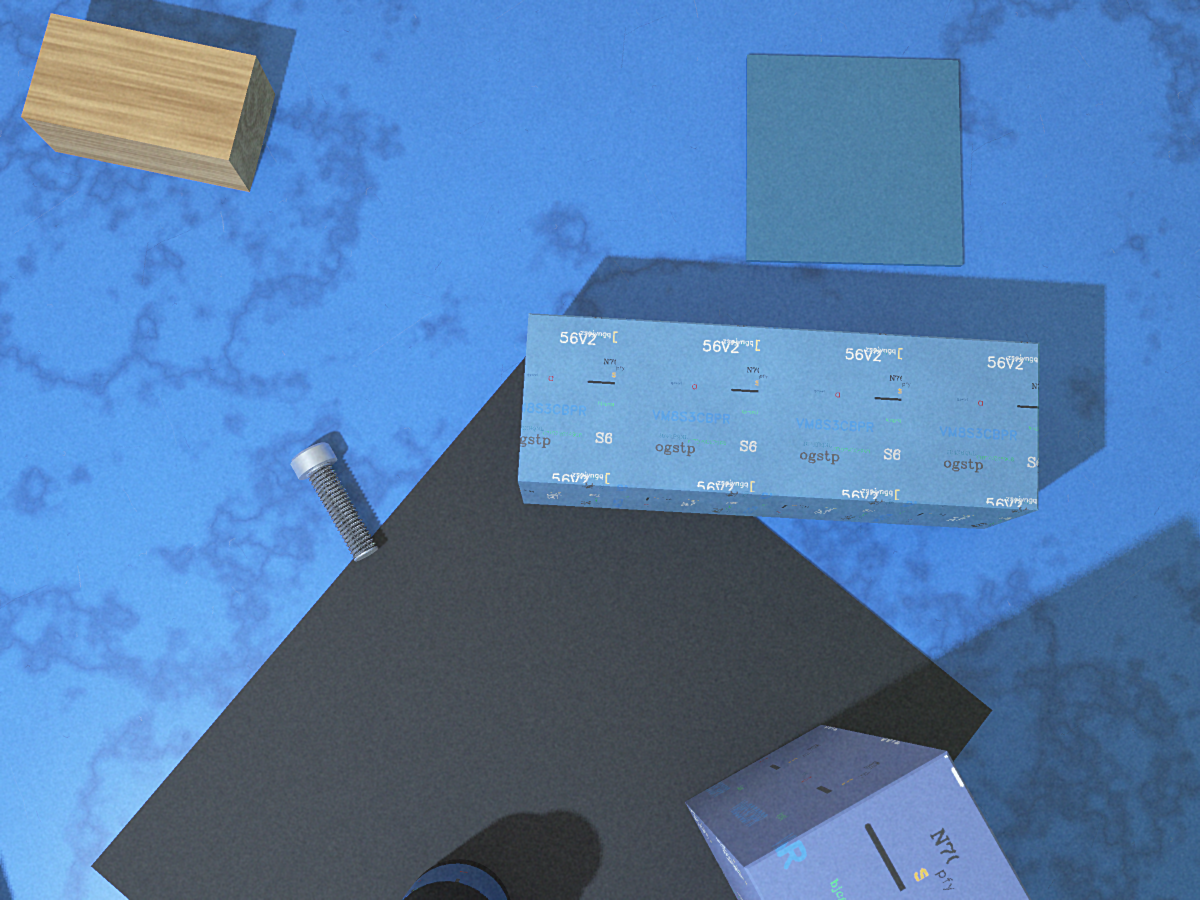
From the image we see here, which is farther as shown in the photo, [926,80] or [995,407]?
[926,80]

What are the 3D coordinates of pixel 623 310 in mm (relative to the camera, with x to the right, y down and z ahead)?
(11, -63, 641)

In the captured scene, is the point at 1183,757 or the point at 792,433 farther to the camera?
the point at 1183,757

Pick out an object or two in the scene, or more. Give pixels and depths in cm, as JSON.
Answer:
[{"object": "tile", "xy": [853, 161], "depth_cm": 65.1}, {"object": "box", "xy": [779, 422], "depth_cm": 55.6}]

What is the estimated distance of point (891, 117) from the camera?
654mm

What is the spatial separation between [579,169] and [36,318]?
25.2 cm

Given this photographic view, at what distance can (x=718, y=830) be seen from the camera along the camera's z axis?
487 mm

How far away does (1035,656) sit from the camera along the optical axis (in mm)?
621

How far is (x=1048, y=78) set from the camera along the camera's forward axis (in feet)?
2.173

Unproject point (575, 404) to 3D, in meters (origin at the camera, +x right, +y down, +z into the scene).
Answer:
(-0.010, -0.018, 0.555)

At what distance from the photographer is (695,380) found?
558 mm

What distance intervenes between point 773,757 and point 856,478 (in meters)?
0.126

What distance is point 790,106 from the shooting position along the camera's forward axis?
654 mm

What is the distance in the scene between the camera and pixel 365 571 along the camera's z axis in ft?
2.029

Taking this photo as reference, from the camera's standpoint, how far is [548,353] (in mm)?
558

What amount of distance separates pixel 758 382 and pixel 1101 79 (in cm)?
24.9

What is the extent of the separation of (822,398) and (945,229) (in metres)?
0.139
